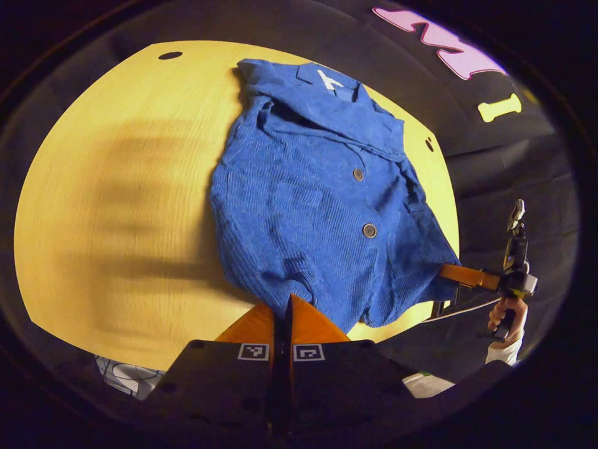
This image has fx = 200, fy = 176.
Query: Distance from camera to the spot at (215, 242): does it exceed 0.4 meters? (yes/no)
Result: No.
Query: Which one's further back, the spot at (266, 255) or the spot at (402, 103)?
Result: The spot at (402, 103) is more distant.
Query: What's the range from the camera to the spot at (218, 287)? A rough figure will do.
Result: Its depth is about 0.20 meters.
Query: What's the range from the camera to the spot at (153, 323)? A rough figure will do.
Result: Maybe 0.15 meters.
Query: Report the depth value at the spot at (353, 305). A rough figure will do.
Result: 0.23 meters or so.
